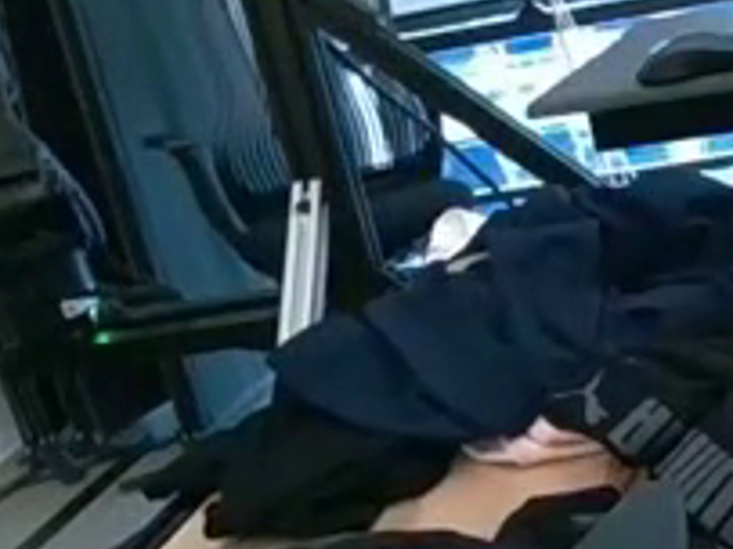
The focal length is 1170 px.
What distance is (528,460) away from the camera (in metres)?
0.55

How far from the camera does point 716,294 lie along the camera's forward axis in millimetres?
582

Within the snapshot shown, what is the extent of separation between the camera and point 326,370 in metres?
0.62

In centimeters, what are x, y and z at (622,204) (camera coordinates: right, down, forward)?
(14.8, -4.1, 66.8)

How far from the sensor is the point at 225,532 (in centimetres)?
56.4

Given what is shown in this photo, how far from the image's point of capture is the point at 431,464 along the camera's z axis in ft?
1.86

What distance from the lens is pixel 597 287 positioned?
621 mm

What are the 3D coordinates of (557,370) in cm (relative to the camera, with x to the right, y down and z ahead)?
(9.6, 4.8, 58.3)

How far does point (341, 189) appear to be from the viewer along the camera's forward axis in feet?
2.67

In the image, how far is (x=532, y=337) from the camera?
1.972 ft

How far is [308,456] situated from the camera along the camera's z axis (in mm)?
573

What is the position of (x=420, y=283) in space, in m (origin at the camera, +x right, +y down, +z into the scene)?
(0.033, 0.005, 0.667)
